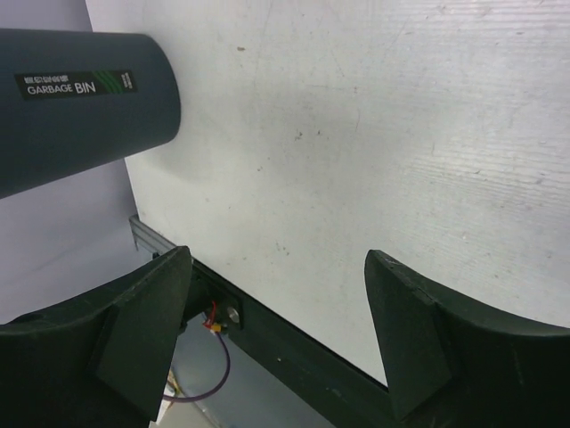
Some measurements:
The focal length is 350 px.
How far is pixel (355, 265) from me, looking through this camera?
The camera sees pixel (355, 265) at a depth of 0.360m.
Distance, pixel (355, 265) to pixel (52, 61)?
The straight-line distance between pixel (355, 265) and pixel (52, 61) is 0.389m.
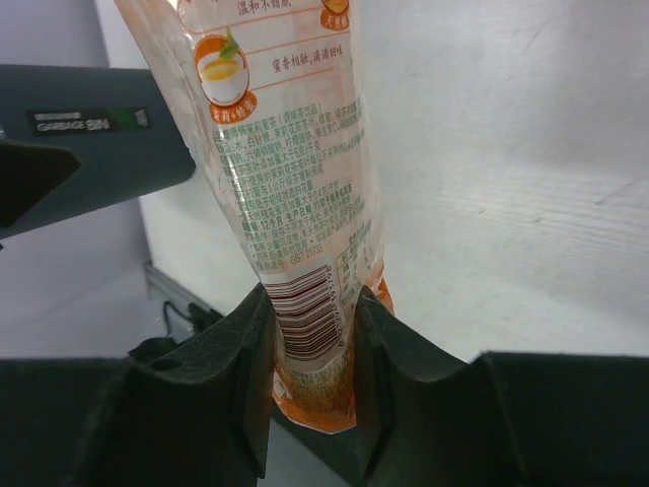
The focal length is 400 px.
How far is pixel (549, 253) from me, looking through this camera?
The camera sees pixel (549, 253) at a depth of 0.257m.
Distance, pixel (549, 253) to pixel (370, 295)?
The straight-line distance between pixel (549, 253) and pixel (370, 295) is 0.186m.
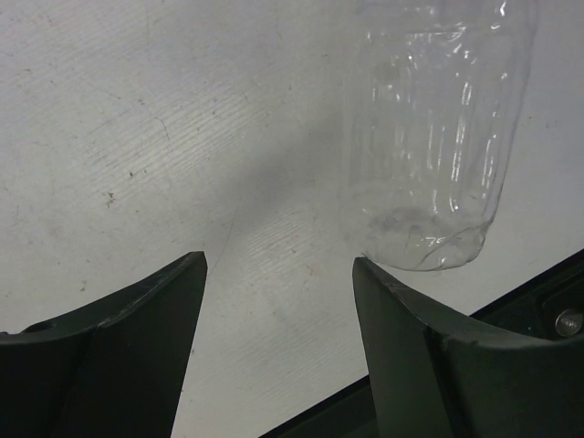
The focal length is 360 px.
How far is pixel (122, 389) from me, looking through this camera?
The camera sees pixel (122, 389) at a depth of 0.079m.
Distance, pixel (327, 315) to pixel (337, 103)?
The straight-line distance between pixel (327, 315) and pixel (337, 103) is 0.186m.
